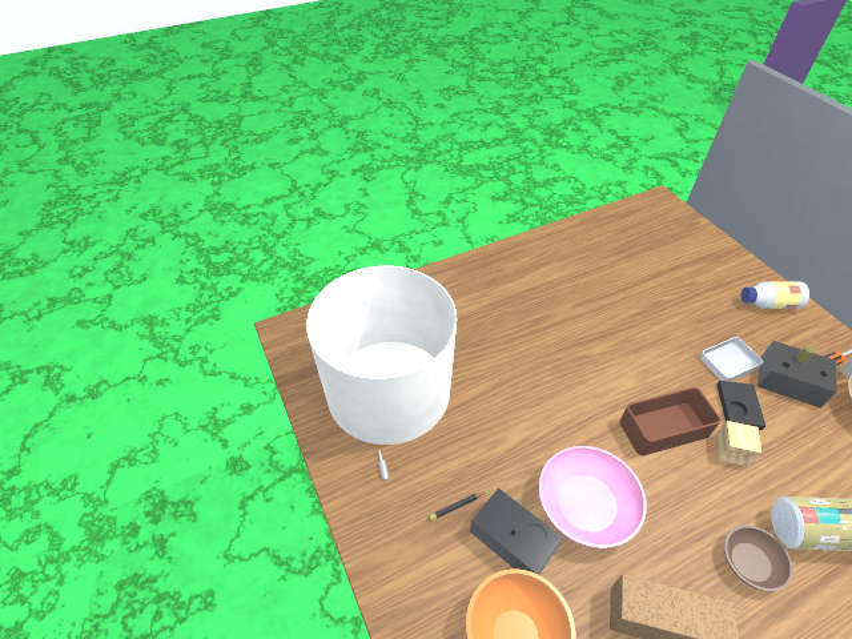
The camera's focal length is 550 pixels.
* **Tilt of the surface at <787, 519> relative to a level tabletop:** 90°
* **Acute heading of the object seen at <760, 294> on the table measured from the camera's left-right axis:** 0°
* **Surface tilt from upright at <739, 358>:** 89°
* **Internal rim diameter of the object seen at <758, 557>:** 8cm
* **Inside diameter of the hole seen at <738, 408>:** 3cm
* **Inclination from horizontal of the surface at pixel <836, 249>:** 90°
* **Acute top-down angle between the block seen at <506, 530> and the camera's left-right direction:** 41°
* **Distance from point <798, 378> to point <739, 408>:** 10cm
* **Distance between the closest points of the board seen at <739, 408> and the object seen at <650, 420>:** 3cm
